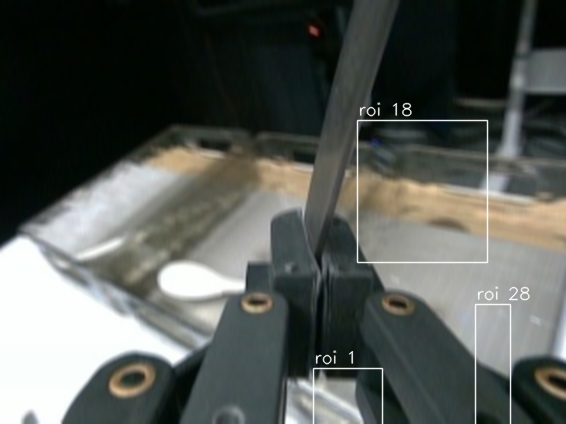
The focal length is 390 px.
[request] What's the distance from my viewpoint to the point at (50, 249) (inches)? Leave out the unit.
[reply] 15.5
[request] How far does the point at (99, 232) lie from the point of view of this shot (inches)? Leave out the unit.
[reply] 19.9
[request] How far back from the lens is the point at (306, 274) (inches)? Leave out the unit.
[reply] 3.0
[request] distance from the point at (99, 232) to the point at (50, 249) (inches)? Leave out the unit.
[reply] 4.5
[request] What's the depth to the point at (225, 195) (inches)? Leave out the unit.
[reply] 18.7
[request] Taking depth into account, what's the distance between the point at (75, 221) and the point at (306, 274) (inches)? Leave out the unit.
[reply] 19.0
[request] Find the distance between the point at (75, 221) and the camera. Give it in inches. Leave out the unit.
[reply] 18.7
